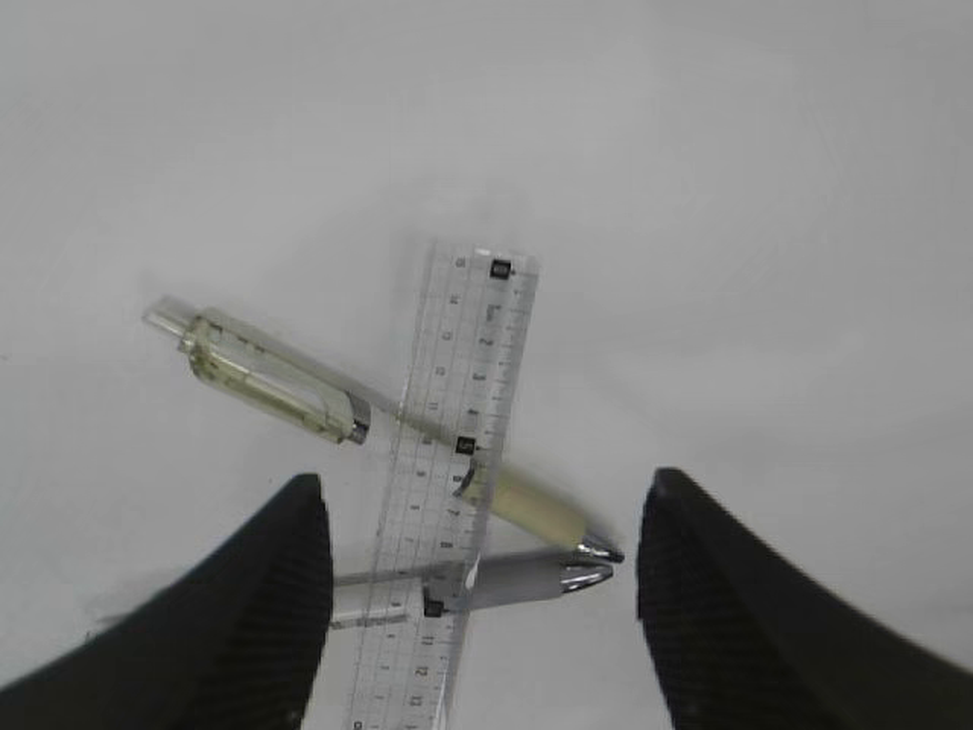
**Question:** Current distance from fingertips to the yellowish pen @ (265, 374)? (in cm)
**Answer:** 9.7 cm.

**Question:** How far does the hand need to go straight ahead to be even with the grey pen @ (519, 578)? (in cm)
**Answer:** 6.9 cm.

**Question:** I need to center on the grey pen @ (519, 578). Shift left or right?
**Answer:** Right.

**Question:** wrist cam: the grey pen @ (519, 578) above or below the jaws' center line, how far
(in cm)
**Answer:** Down 8.2 cm.

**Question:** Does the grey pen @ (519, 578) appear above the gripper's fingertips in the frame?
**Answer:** No.

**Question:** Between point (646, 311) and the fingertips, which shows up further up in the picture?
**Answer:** Point (646, 311).

